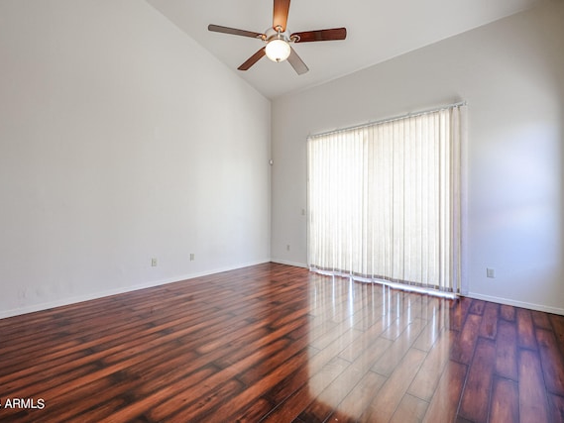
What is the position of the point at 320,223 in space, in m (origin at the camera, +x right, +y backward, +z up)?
(0.70, -4.93, -0.21)

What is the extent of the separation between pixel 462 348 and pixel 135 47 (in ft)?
17.1

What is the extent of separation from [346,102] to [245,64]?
6.12 ft

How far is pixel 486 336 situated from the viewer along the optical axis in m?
2.39

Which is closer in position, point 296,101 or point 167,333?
point 167,333

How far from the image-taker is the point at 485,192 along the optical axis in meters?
3.25

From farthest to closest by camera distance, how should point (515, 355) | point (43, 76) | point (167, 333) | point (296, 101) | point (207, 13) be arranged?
point (296, 101)
point (207, 13)
point (43, 76)
point (167, 333)
point (515, 355)

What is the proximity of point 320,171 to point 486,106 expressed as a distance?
2.49 m

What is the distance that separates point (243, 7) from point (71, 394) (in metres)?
4.41

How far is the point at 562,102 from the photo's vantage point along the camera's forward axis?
9.19ft

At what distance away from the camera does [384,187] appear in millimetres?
4063

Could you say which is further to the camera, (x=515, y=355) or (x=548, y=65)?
(x=548, y=65)

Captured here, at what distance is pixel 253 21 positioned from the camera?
3.92 metres

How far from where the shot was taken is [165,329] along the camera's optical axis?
2.65 m

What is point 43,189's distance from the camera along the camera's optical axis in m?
3.23

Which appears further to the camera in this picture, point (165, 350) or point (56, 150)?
point (56, 150)

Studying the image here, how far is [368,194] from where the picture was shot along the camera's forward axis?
425 centimetres

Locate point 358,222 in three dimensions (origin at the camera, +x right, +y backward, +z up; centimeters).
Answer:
(123, -442, -17)

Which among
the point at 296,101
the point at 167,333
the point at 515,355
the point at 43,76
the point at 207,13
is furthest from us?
the point at 296,101

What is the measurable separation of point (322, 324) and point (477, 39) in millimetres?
3815

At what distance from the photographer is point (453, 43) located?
11.5ft

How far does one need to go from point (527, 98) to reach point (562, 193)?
3.59ft

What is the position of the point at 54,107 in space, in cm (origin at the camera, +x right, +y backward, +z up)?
(-262, -329, 120)
